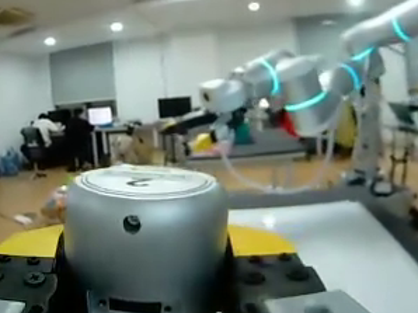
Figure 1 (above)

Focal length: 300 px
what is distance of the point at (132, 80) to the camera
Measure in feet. About 16.0 feet.
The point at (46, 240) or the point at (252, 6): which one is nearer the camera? The point at (46, 240).
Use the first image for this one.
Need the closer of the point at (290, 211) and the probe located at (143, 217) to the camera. The probe located at (143, 217).
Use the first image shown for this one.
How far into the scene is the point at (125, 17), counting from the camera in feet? About 13.2 feet.
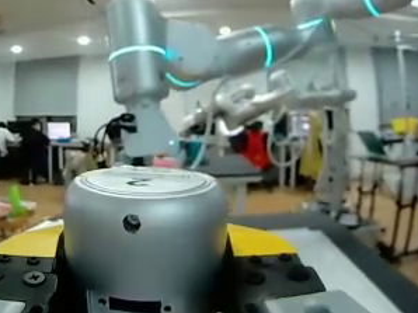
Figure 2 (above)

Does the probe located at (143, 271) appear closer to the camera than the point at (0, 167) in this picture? Yep.
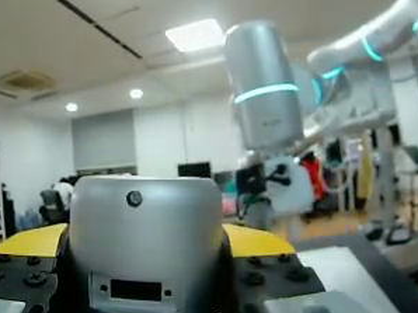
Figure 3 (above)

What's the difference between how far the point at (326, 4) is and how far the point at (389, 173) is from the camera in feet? About 3.0 feet.
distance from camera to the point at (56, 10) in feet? About 7.6 feet.
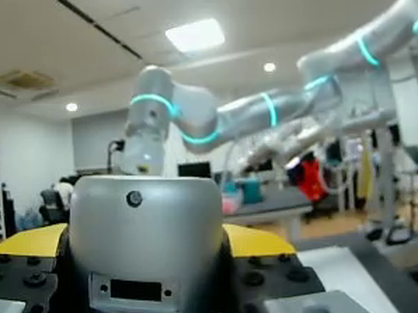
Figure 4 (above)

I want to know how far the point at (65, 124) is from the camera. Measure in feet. About 18.3 feet.
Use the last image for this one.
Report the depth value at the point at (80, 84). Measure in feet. About 14.5 feet.
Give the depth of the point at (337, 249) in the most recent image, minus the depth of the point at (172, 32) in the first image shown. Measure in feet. -13.3 feet.
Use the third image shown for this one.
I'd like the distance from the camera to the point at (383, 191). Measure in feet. About 6.8 feet.
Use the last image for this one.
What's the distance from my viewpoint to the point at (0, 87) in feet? About 12.6 feet.
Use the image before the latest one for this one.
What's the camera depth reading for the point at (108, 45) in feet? About 10.7 feet.
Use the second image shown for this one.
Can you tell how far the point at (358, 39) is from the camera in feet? About 14.7 feet.
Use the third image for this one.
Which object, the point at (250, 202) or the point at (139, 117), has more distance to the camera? The point at (139, 117).
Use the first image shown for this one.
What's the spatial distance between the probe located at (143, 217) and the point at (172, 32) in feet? About 17.0 feet.
